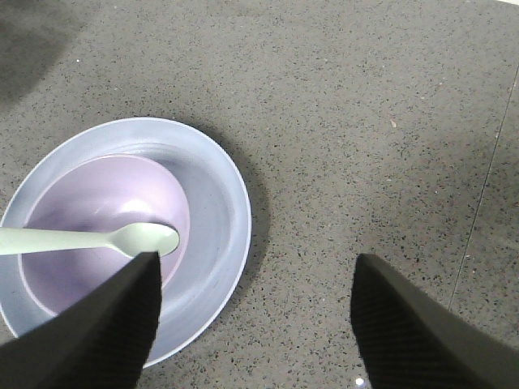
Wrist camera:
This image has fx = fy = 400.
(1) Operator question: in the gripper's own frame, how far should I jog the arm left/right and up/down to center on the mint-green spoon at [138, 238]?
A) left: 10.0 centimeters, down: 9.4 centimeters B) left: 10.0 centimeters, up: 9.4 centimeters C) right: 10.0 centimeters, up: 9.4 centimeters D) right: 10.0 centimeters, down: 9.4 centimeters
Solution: A)
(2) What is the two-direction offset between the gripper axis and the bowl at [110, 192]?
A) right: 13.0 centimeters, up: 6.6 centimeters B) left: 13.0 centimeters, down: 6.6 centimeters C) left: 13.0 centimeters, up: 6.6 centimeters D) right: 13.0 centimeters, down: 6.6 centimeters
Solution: B)
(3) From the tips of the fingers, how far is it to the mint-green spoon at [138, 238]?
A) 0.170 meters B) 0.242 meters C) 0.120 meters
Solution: B)
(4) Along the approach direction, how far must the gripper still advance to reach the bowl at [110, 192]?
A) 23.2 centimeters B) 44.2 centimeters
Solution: A)
